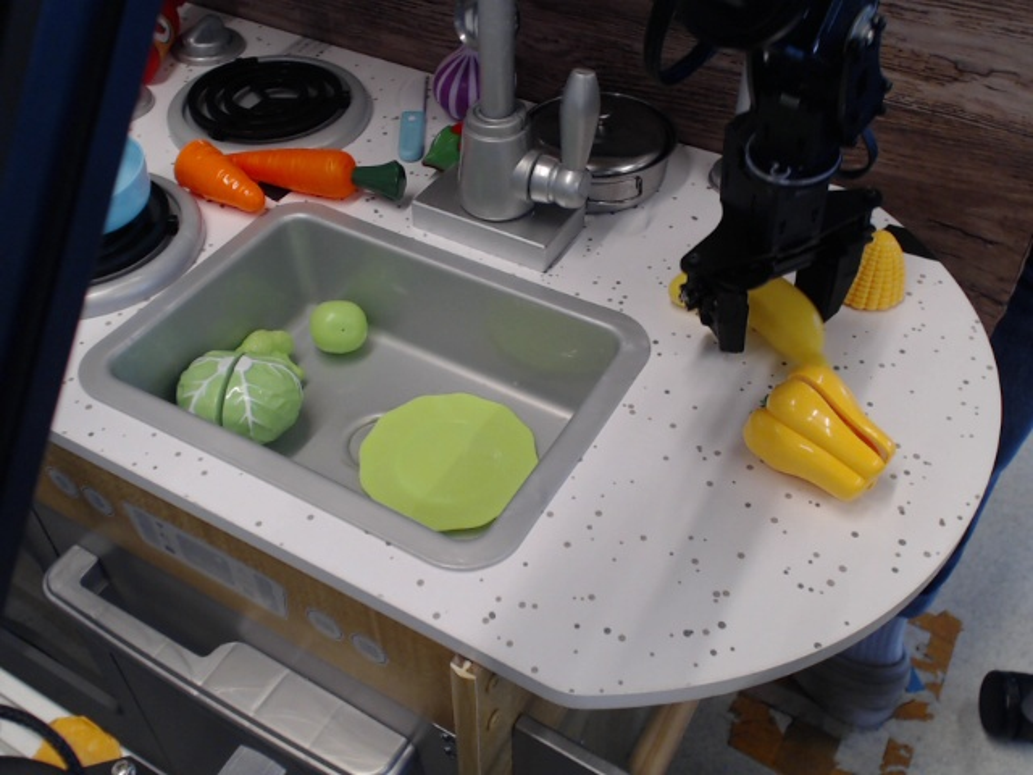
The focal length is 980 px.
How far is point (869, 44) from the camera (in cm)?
36.4
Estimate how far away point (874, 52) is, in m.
0.371
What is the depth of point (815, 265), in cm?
49.1
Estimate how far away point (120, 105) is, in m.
0.146
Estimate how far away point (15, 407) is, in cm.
15.7
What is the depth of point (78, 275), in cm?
15.4
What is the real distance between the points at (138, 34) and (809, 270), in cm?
41.1
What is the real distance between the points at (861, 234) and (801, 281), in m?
0.051
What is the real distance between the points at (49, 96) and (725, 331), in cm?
37.7
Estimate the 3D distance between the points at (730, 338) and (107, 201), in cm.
36.9
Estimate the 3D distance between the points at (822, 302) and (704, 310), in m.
0.061
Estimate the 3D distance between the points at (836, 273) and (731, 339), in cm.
5.9
